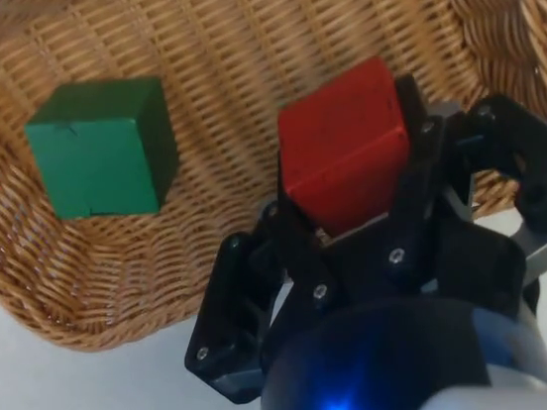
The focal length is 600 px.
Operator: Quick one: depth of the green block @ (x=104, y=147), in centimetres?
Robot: ~26.6 centimetres
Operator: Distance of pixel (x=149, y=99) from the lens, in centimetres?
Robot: ~27.9 centimetres
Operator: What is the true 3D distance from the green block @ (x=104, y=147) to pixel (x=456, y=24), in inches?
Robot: ~6.8 inches
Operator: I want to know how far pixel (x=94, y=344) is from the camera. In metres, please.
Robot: ~0.335 metres
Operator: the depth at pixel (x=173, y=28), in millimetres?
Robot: ~292 millimetres
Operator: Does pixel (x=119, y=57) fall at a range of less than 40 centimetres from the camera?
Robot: yes
